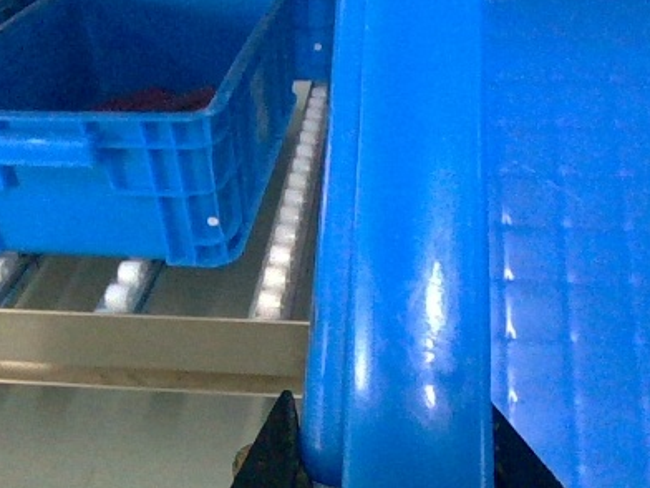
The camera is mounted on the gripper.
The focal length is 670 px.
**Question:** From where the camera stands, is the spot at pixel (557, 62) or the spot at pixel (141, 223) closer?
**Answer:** Pretty sure it's the spot at pixel (557, 62).

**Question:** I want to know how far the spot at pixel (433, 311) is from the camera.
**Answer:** Looks like 7.3 cm.

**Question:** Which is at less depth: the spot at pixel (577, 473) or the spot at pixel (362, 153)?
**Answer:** That would be the spot at pixel (362, 153).

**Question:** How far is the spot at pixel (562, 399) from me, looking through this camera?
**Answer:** Depth: 21.7 cm.

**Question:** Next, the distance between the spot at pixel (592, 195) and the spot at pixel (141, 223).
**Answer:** ~45.6 cm

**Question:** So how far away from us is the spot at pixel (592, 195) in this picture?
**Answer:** Its depth is about 24.7 cm.

